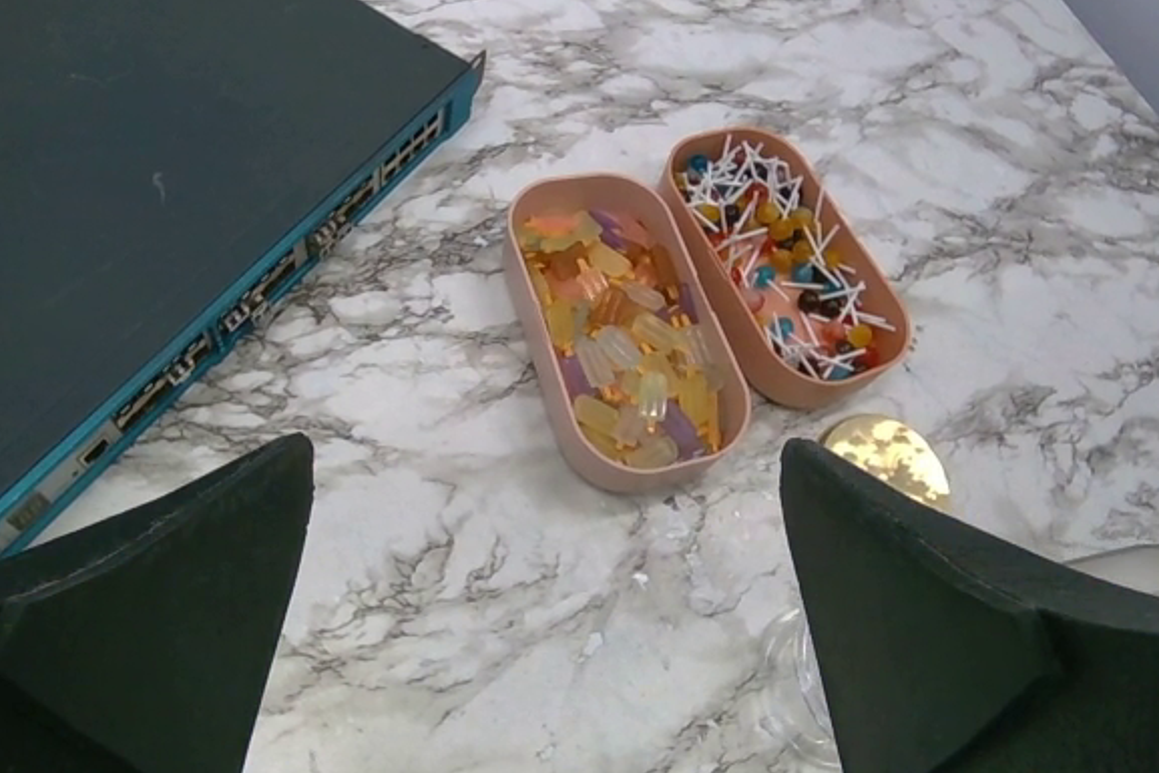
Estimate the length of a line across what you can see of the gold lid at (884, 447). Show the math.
Real size ≈ 7.3 cm
Endpoints: (840, 422), (948, 485)
Size in the image = √((948 − 840)² + (485 − 422)²) = 125 px
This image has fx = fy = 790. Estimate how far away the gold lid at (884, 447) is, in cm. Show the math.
Distance from the camera = focal length × real size / size in the image = 790 × 7.3 / 125 = 46.1 cm
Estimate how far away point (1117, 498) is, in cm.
49.7
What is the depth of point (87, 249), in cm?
38.6
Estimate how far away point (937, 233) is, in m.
0.576
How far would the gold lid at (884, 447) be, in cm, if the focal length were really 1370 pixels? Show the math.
Distance from the camera = focal length × real size / size in the image = 1370 × 7.3 / 125 = 80.0 cm
